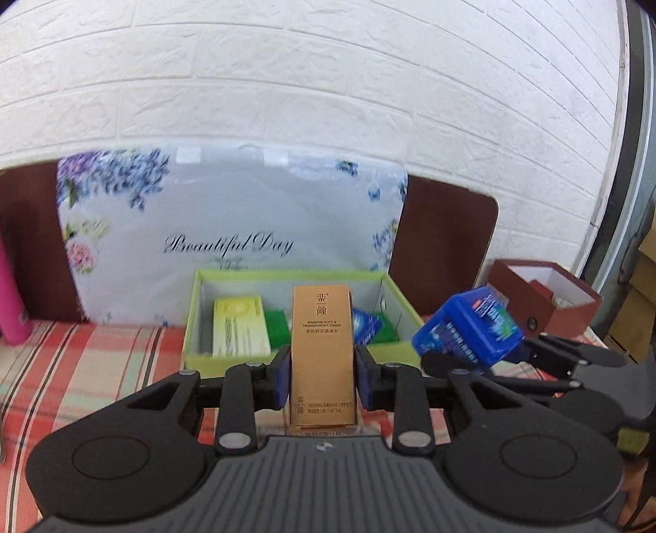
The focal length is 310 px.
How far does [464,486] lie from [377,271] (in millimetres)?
427

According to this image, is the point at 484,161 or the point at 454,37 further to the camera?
the point at 484,161

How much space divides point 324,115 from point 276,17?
151 mm

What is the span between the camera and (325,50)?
308 mm

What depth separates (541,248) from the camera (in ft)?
1.994

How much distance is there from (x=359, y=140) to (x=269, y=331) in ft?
0.929

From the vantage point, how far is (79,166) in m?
0.273

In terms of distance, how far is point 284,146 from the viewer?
36.3cm

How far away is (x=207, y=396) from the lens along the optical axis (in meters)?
0.090

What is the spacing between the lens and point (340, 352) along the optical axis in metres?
0.137

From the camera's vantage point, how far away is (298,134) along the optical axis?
36.0cm

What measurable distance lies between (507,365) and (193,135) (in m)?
0.586

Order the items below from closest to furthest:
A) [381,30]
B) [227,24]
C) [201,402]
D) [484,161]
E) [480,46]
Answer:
[201,402]
[227,24]
[381,30]
[480,46]
[484,161]

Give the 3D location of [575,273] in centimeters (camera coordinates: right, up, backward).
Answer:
(76.9, 1.3, -69.8)

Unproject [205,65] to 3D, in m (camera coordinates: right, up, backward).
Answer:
(-0.143, 0.256, -0.281)

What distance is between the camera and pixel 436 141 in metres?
0.411

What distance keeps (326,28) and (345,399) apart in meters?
0.405

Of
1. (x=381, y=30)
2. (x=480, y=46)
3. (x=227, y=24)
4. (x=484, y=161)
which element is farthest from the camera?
(x=484, y=161)

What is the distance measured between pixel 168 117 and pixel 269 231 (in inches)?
7.96

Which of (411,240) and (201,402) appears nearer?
(201,402)

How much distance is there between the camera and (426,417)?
0.068 m

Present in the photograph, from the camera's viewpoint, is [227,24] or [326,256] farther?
[326,256]

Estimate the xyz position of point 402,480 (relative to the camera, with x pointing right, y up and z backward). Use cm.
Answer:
(1.5, -3.9, -4.7)
